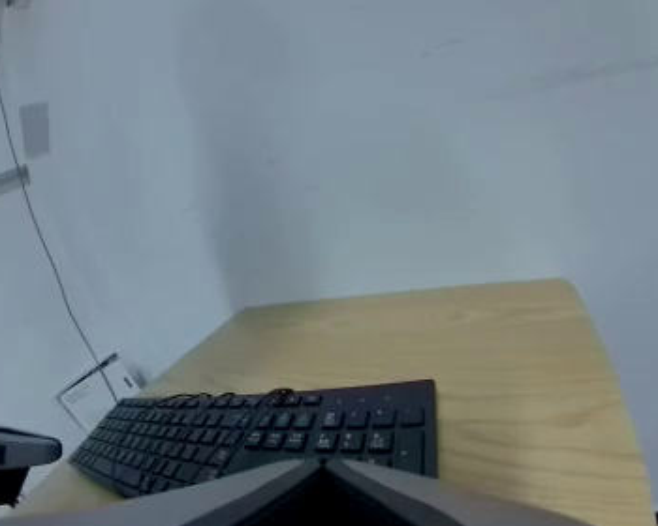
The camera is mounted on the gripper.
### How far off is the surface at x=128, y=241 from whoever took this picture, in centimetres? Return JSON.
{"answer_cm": 59.4}

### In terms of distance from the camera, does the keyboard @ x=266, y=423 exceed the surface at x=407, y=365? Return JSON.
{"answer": false}

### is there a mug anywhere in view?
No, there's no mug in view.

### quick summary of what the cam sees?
A black keyboard with its cable lying across it sits on a light wood-look tabletop next to a plain pale wall.

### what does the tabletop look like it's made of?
It looks like wood or a wood-grain laminate.

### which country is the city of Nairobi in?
Nairobi is in Kenya.

